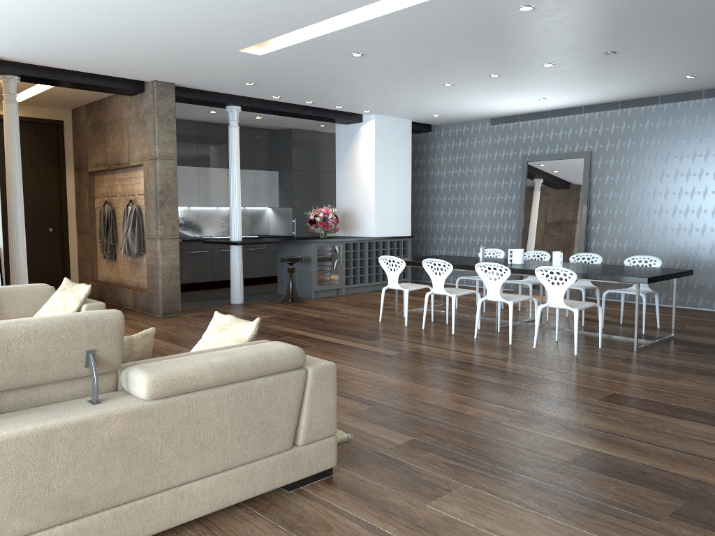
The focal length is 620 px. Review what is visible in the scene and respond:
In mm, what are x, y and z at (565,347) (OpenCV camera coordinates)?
(2079, 791, 6178)

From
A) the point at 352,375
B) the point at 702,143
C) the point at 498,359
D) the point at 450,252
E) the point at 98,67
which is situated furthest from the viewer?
the point at 450,252

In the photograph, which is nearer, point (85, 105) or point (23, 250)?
point (23, 250)

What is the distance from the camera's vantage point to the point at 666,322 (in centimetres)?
759

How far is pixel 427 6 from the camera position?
5.00 metres

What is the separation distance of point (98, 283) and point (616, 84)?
789 centimetres

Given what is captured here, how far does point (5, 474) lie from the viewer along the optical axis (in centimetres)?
209

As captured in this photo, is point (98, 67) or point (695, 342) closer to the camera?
point (695, 342)

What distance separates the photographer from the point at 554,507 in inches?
110

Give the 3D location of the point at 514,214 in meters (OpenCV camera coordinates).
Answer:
(2.69, -0.92, 10.62)

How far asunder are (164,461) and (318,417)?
31.5 inches

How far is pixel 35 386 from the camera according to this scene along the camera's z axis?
7.84 ft

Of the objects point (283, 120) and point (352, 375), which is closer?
point (352, 375)

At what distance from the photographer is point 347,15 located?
18.1 ft

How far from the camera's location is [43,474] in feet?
7.14

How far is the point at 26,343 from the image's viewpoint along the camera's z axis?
2.27m

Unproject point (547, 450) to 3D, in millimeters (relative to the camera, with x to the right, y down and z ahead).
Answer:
(1070, 1027, 3482)

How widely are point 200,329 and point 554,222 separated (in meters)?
5.90

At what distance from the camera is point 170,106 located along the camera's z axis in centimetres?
786

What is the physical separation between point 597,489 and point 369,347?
3.36 metres

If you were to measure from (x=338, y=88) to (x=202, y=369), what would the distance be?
6.31 m

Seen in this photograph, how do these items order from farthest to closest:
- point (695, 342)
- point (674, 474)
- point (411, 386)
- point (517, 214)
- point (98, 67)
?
point (517, 214) > point (98, 67) > point (695, 342) > point (411, 386) > point (674, 474)

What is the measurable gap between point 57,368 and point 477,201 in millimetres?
9508
